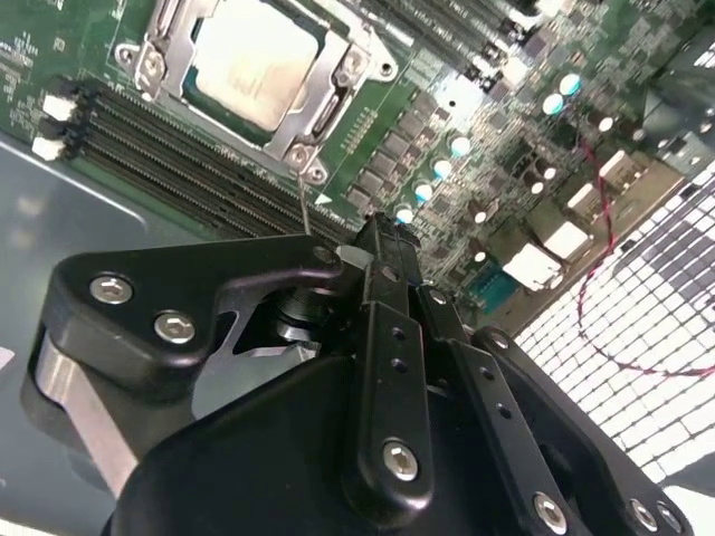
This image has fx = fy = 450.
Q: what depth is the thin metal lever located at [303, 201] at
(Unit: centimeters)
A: The depth is 21.3 centimeters.
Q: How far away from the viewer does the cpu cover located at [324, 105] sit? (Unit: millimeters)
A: The camera is 187 millimeters from the cpu cover located at [324, 105].
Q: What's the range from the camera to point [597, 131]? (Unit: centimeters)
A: About 19.1 centimeters.
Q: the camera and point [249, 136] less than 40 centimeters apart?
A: yep
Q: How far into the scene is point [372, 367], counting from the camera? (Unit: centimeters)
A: Roughly 7.8 centimeters from the viewpoint.
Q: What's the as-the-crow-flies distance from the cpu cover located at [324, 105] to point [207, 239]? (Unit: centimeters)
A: Approximately 9.3 centimeters.
